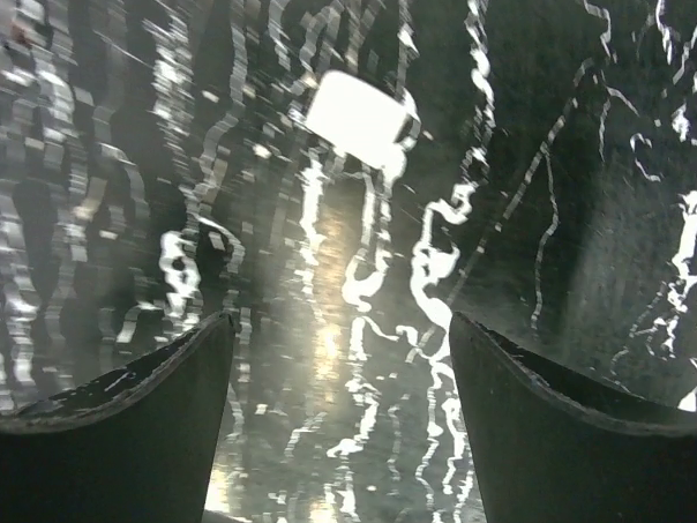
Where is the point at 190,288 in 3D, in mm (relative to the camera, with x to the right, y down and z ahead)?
(-106, 18, 303)

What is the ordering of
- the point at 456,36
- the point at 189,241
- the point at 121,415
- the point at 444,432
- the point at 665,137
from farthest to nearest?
the point at 189,241
the point at 444,432
the point at 456,36
the point at 665,137
the point at 121,415

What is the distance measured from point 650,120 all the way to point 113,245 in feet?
1.084

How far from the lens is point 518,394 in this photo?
0.298ft

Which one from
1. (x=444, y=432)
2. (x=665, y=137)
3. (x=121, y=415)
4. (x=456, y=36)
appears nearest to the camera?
(x=121, y=415)

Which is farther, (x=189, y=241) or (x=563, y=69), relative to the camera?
(x=189, y=241)

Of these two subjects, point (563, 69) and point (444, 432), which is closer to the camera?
point (563, 69)

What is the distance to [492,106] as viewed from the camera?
228 mm

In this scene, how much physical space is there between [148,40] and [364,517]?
1.096 feet

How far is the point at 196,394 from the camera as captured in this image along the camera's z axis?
0.112 meters

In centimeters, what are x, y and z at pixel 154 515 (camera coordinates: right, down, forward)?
(-3.8, 5.0, 8.7)

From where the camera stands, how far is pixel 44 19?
0.311 m

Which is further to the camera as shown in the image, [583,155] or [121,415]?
[583,155]

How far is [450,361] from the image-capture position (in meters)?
0.253

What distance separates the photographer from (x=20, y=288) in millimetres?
357

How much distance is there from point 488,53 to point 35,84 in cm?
31.1

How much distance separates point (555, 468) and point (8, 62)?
0.419m

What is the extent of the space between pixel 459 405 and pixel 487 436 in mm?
146

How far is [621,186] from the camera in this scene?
214mm

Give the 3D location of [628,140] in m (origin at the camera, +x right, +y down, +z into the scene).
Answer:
(0.131, -0.057, 0.210)

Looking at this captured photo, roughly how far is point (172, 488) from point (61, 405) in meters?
0.033

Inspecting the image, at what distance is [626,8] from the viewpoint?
204 mm

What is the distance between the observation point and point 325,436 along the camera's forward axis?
0.286m
